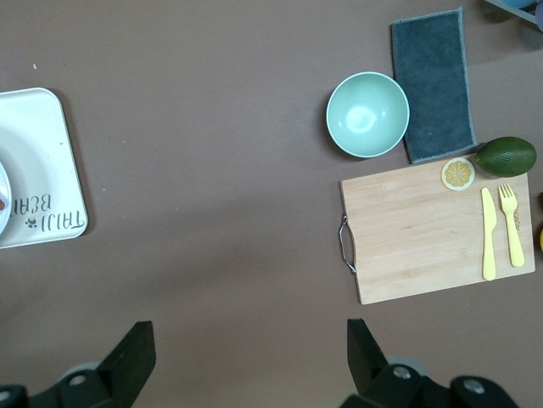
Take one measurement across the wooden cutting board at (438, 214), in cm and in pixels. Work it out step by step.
Physical size ~ 23.6 cm
Edges: (429, 163), (452, 287)
Size in pixels = sqrt((452 - 429)**2 + (287 - 163)**2) = 126 px
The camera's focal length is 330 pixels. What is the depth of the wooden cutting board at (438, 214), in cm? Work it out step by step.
Distance = focal length * physical size / size in pixels = 330 * 23.6 / 126 = 61.8 cm
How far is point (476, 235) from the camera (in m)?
0.59
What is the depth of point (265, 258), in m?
0.61
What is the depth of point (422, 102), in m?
0.57
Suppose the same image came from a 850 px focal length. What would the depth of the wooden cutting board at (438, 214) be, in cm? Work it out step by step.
Distance = focal length * physical size / size in pixels = 850 * 23.6 / 126 = 159.2 cm
